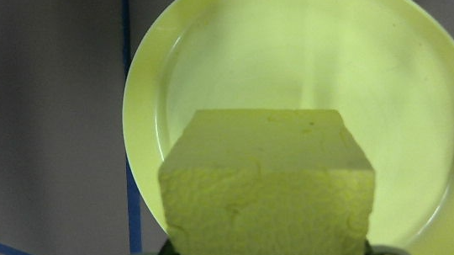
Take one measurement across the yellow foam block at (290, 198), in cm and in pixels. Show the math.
Actual span: about 6.1 cm
Edges: (161, 198), (373, 198)
Span in pixels = 373 - 161 = 212 px
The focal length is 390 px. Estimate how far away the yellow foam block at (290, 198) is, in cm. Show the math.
Distance from the camera = focal length * actual span / span in pixels = 390 * 6.1 / 212 = 11.2 cm
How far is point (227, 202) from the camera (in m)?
0.11
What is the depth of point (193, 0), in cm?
20.5
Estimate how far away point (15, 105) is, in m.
0.29
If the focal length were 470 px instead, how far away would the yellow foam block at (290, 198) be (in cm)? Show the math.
Distance from the camera = focal length * actual span / span in pixels = 470 * 6.1 / 212 = 13.5 cm
